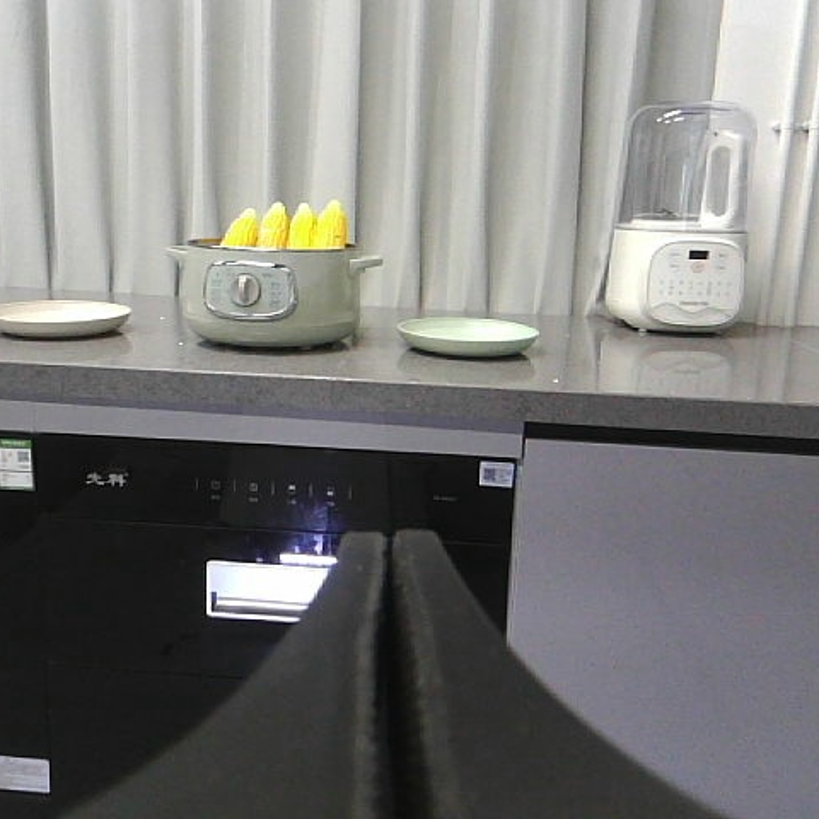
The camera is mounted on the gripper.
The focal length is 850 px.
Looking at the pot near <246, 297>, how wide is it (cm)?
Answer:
Around 12.7 centimeters
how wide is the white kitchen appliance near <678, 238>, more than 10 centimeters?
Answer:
Yes
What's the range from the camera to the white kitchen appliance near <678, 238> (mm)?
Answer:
Around 1351 millimeters
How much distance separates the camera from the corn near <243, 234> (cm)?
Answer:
Around 124.4 centimeters
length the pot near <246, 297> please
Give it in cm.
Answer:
Around 24.9 centimeters
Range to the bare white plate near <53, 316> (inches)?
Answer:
Around 48.7 inches
